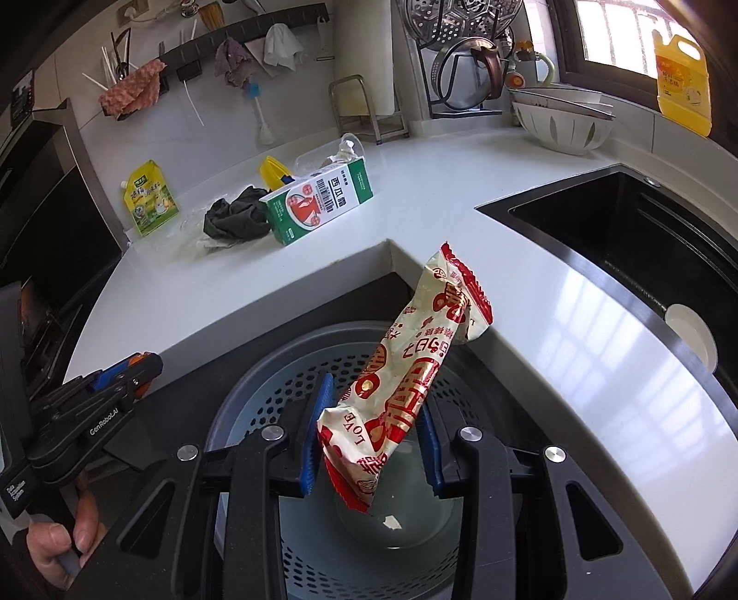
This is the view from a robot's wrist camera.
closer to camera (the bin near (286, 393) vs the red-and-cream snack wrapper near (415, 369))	red-and-cream snack wrapper
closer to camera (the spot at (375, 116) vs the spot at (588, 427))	spot at (588, 427)
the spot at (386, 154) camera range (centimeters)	45.3
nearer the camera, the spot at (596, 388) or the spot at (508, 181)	spot at (596, 388)
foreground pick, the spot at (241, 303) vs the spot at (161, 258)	spot at (241, 303)
